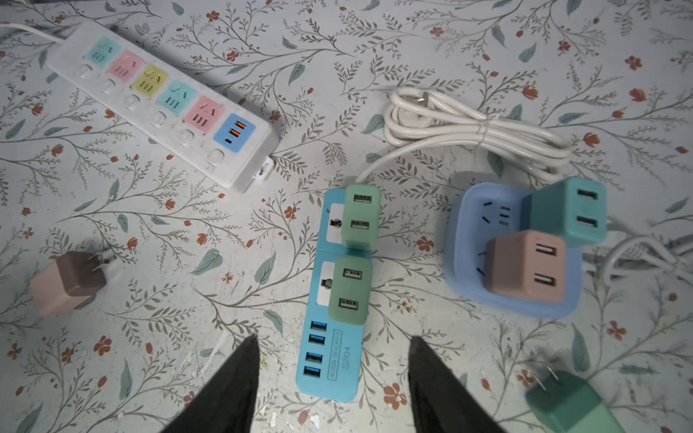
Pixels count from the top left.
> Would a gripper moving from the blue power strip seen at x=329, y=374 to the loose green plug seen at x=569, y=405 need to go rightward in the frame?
yes
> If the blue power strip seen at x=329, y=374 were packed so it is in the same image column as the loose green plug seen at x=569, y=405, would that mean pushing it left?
no
